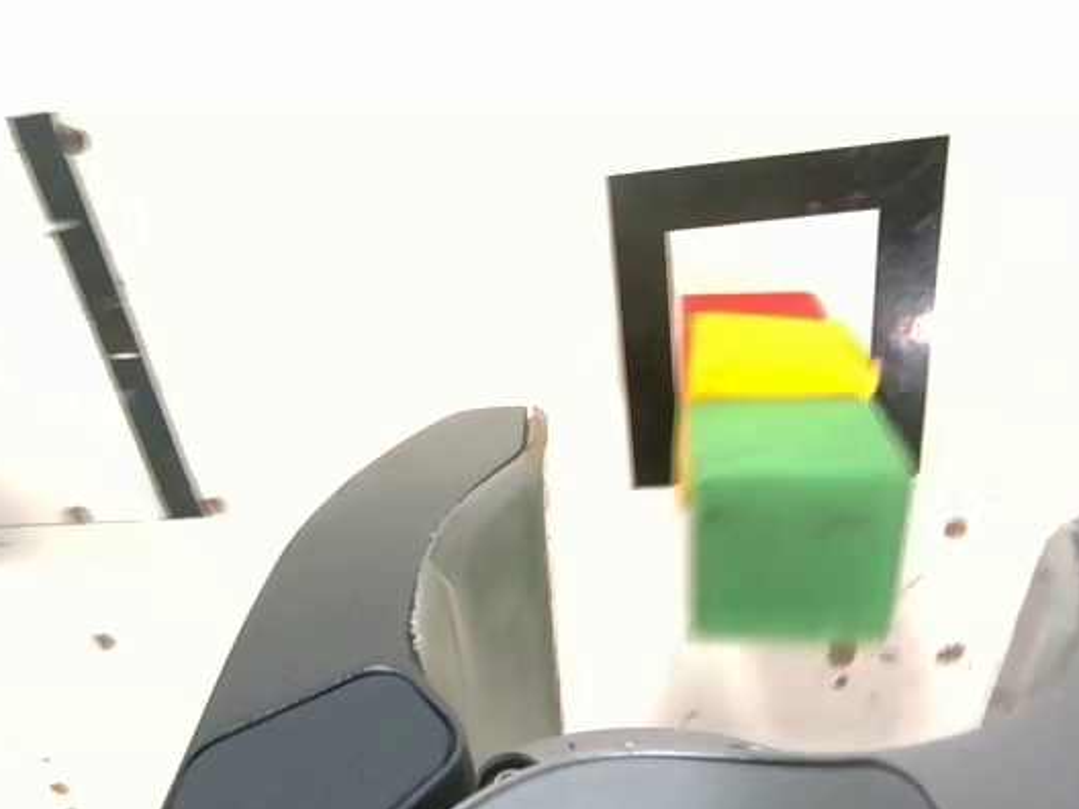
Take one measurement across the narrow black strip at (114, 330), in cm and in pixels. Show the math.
Real size ≈ 14.8 cm
Edge pixels: (28, 116), (189, 515)
Apparent size = √((189 − 28)² + (515 − 116)²) = 430 px
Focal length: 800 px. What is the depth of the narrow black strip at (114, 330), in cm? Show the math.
Distance from the camera = focal length × real size / apparent size = 800 × 14.8 / 430 = 27.5 cm
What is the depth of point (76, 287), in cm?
28.0
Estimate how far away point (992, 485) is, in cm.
26.9
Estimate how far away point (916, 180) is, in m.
0.228
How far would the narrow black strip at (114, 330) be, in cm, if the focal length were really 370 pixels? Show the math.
Distance from the camera = focal length × real size / apparent size = 370 × 14.8 / 430 = 12.7 cm
